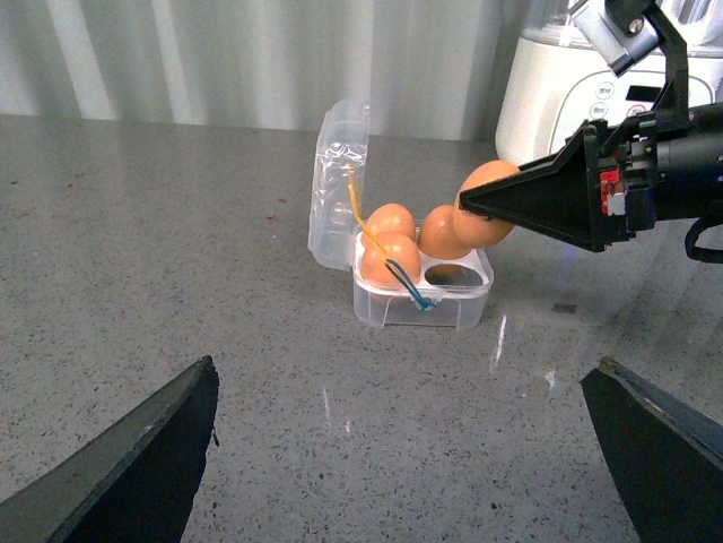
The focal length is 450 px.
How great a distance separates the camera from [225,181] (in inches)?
21.70

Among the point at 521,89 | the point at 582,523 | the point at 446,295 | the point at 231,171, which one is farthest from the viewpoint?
the point at 231,171

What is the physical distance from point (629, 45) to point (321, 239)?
0.201 meters

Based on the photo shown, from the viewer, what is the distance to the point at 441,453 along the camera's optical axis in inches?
9.50

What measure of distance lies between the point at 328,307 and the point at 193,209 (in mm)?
224

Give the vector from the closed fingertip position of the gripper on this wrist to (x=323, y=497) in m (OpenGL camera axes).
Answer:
(-0.027, -0.084, -0.116)

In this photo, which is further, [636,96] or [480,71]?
[480,71]

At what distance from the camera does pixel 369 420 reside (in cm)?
25.8

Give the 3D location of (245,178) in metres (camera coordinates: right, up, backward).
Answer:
(-0.144, 0.125, -0.562)

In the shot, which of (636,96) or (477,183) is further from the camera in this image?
(636,96)

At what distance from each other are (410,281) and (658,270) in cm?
27.5

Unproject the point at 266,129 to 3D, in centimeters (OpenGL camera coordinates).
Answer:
(-15.9, 25.0, -75.7)

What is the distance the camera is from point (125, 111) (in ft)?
2.467

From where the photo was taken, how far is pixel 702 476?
7.1 centimetres

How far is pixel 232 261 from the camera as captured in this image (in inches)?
15.49

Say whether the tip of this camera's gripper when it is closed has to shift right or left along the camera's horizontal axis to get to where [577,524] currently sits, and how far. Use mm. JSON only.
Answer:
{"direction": "right", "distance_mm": 94}

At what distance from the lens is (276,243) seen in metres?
0.424

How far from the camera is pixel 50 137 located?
2.192 feet

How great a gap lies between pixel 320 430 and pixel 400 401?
0.171 ft

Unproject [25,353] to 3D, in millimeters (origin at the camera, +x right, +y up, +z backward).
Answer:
(-216, -48, -288)

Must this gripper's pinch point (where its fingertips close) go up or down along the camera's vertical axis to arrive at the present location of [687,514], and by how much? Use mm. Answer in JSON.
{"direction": "down", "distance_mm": 18}

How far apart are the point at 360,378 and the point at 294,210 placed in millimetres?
254

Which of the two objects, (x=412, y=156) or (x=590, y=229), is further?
(x=412, y=156)

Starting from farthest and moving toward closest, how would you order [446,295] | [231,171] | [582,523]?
[231,171]
[446,295]
[582,523]

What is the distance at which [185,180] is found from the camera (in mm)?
548

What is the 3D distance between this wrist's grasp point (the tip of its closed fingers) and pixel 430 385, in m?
0.191

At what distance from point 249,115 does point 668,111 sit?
2.173 feet
